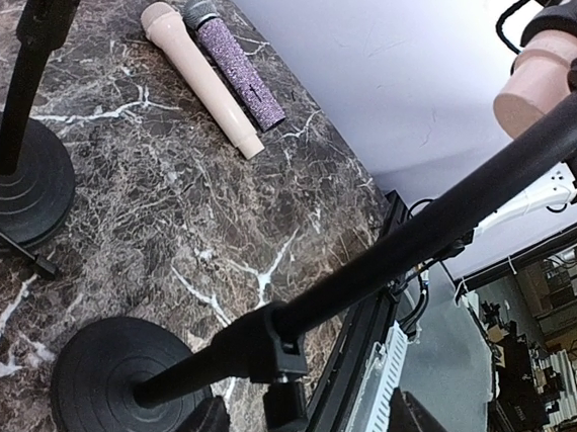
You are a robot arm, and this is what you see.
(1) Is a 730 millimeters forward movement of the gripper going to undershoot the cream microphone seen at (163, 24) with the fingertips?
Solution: no
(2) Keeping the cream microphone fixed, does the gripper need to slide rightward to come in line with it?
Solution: no
